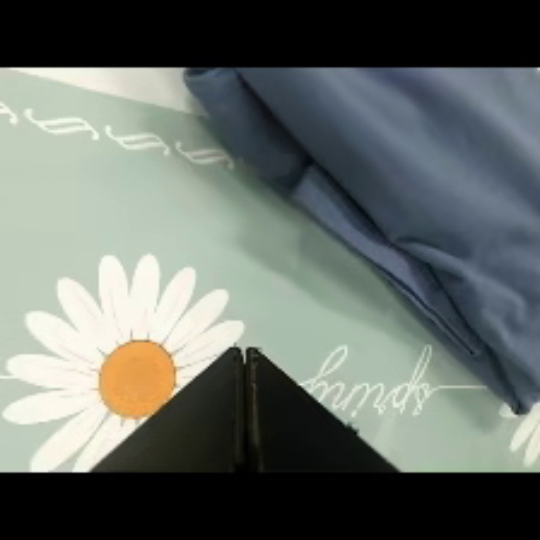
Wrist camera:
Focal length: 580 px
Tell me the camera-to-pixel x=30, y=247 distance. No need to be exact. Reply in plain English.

Around 26 centimeters.

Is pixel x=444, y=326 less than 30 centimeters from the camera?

Nope

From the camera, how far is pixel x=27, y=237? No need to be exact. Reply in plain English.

The depth is 26 centimeters.

